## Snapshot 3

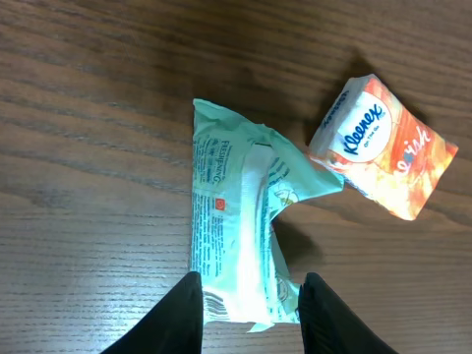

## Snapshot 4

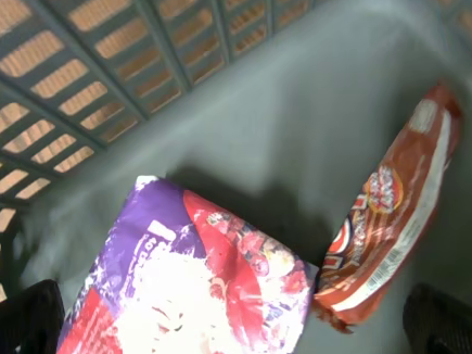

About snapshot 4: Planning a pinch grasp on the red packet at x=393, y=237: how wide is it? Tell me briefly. A grasp on the red packet at x=393, y=237 requires a jaw opening of about 4.5 centimeters.
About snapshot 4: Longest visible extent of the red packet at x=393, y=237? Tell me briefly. The true length of the red packet at x=393, y=237, not its pixel size, is 16.4 centimeters.
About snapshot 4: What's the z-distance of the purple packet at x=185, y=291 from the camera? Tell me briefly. The purple packet at x=185, y=291 lies at roughly 18.4 centimeters from the camera.
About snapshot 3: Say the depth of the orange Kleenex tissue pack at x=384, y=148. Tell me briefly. Along the camera's viewing axis, the orange Kleenex tissue pack at x=384, y=148 is 16.5 centimeters out.
